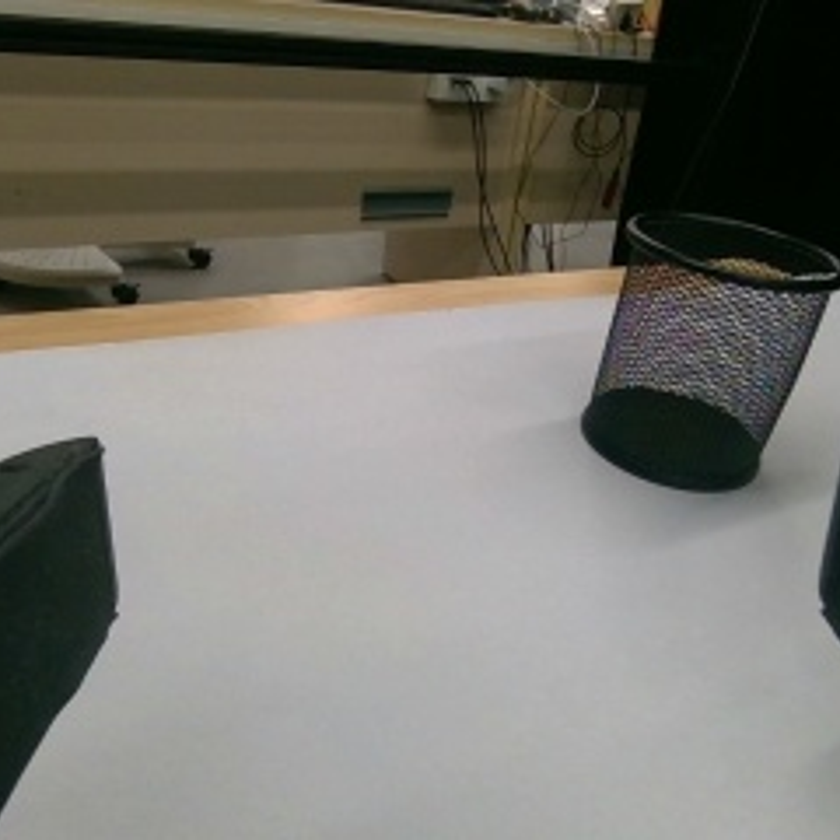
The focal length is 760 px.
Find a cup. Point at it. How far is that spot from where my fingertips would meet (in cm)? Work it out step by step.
Where the fingertips would meet: pixel (455, 464), depth ~ 11.2 cm
Cup: pixel (726, 288), depth ~ 28.4 cm
Forward = object depth - fingertip depth = 28.4 - 11.2 = 17.2 cm
Right of the fingertips ~ 11.8 cm
Down from the fingertips ~ -5.6 cm
Distance = sqrt(forward**2 + right**2 + down**2) = sqrt(17.2**2 + 11.8**2 + (-5.6)**2) = 21.6 cm
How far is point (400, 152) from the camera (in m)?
1.515
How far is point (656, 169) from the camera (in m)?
1.491
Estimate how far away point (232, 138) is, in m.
1.370
